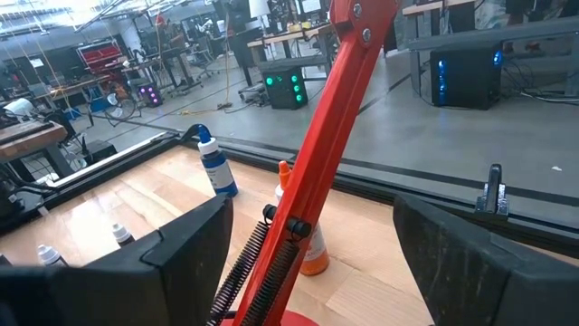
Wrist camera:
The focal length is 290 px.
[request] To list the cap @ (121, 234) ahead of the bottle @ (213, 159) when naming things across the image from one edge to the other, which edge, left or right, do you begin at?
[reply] Left
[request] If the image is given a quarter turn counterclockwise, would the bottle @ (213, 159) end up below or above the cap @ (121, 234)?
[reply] Above
